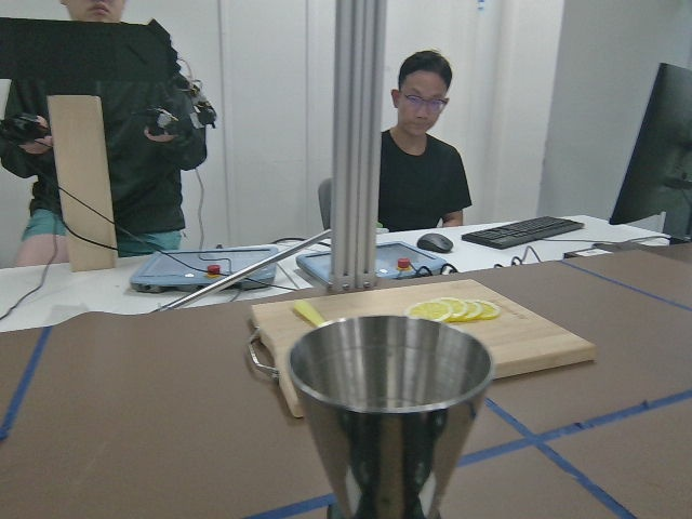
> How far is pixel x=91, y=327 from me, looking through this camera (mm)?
It's about 584 mm away.
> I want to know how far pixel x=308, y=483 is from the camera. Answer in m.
I'd say 0.350 m.
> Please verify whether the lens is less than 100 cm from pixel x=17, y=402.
yep
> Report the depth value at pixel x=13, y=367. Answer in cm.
Roughly 49.8 cm.
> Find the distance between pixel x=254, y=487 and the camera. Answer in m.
0.347 m.
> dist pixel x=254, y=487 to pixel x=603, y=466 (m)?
The distance is about 0.252 m.
